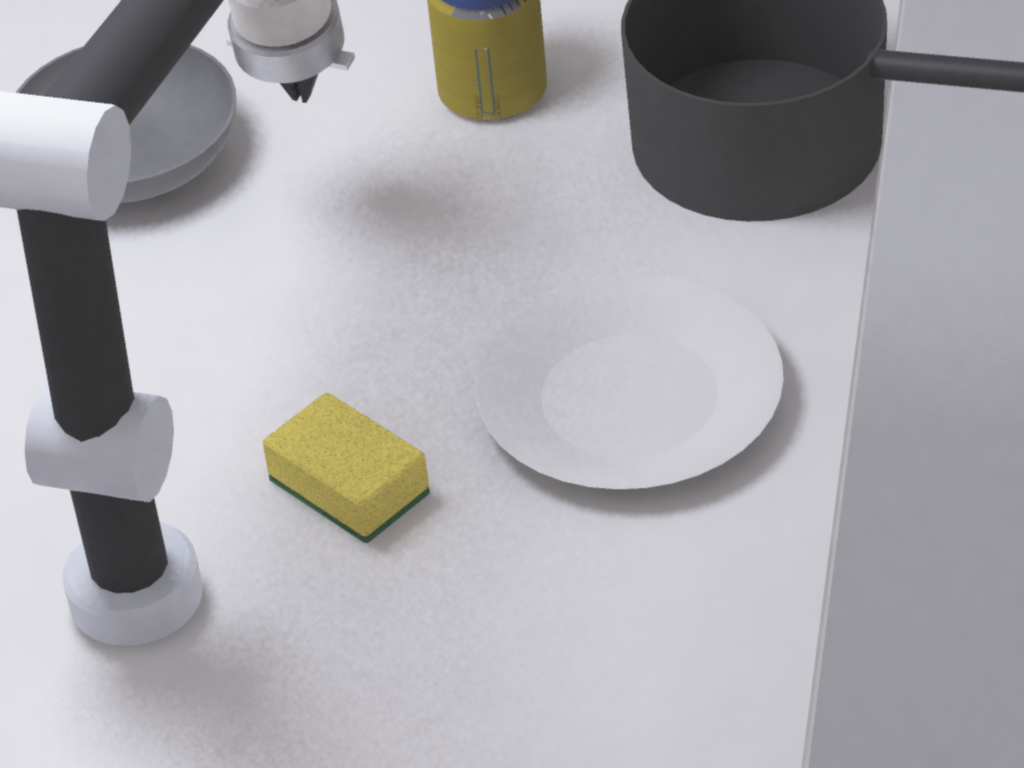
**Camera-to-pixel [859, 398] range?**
Approx. 3.31 m.

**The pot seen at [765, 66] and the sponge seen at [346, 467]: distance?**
Approx. 0.56 m.

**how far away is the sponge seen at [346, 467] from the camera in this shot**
Approx. 2.18 m.

